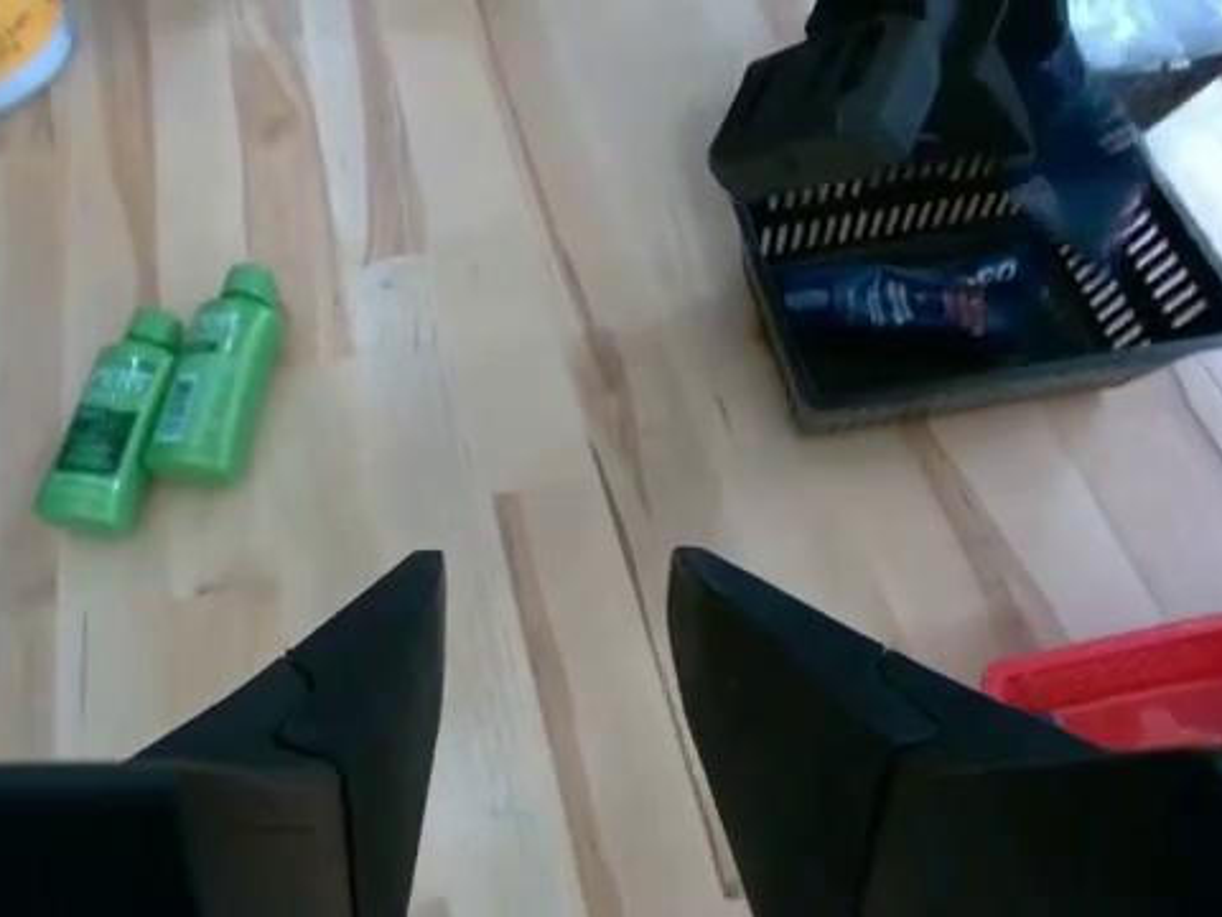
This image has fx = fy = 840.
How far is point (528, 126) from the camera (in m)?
0.414
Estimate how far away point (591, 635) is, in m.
0.302
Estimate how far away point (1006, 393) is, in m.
0.302
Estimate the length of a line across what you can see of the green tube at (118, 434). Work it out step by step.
Physical size ≈ 9.8 cm
Opposite edges: (78, 530), (169, 314)
Size in the image = √((169 - 78)² + (530 - 314)²) = 234 px
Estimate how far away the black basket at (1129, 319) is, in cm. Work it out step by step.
Physical size ≈ 15.3 cm
Opposite edges: (763, 314), (1203, 243)
Size in the image = √((1203 - 763)² + (314 - 243)²) = 446 px
Distance from the camera = focal length · physical size / size in the image = 840 · 15.3 / 446 = 28.8 cm
